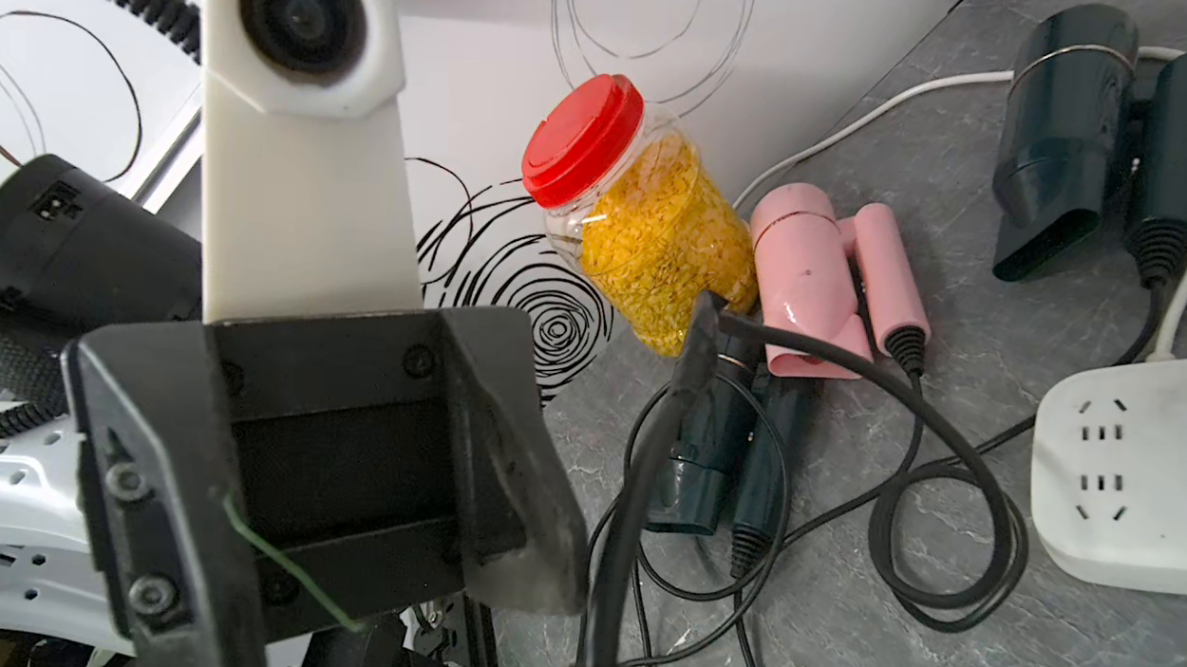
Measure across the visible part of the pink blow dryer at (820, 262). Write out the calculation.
Actual span ≈ 13.0 cm
Edges: (753, 239), (920, 298)
Span in pixels = √((920 − 753)² + (298 − 239)²) = 177 px
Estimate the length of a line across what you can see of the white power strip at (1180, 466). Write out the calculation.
Actual span ≈ 10.0 cm
Edges: (1180, 360), (1180, 592)
Span in pixels = 592 − 360 = 232 px
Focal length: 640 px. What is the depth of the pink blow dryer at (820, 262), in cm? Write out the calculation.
Distance = focal length × actual span ÷ span in pixels = 640 × 13.0 ÷ 177 = 47.0 cm
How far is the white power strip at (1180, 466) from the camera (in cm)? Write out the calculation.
Distance = focal length × actual span ÷ span in pixels = 640 × 10.0 ÷ 232 = 27.6 cm
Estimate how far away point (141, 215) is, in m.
0.19
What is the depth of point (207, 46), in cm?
11.8
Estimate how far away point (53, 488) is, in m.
0.25
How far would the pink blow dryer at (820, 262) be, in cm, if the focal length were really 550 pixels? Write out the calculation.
Distance = focal length × actual span ÷ span in pixels = 550 × 13.0 ÷ 177 = 40.4 cm
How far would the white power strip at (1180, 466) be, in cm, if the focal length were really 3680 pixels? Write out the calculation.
Distance = focal length × actual span ÷ span in pixels = 3680 × 10.0 ÷ 232 = 158.6 cm
